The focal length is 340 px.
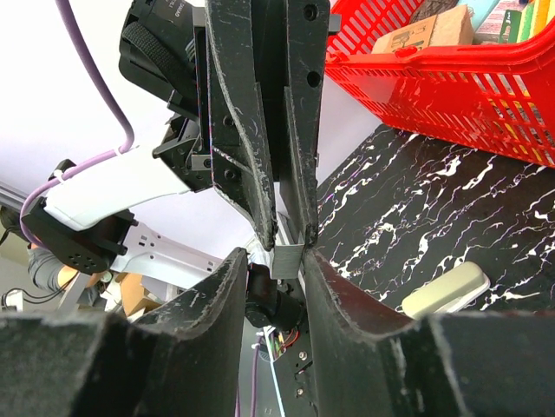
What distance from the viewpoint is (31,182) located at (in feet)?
2.308

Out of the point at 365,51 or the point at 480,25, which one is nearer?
the point at 480,25

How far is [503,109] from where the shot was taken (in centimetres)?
36.7

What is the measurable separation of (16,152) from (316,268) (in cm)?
78.2

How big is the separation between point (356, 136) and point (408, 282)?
1.301ft

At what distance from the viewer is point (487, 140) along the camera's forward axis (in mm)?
465

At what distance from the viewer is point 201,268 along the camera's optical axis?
1.655ft

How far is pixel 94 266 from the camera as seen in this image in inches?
17.30

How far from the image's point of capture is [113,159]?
0.350 meters

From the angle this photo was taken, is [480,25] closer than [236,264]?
No

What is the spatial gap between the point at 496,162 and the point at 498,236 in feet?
0.407

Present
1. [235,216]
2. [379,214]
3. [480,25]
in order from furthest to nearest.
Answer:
[235,216], [379,214], [480,25]

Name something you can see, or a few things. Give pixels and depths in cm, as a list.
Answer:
- short grey staple strip (290, 259): 14.4 cm

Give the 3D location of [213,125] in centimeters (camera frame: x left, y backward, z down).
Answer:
(3.7, -18.6, -4.7)

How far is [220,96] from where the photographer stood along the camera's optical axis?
0.590 feet

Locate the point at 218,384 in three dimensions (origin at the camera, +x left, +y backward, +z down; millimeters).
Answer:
(14, -75, 38)

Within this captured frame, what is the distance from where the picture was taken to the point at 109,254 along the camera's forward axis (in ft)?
1.443

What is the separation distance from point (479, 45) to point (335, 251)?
42.9 cm
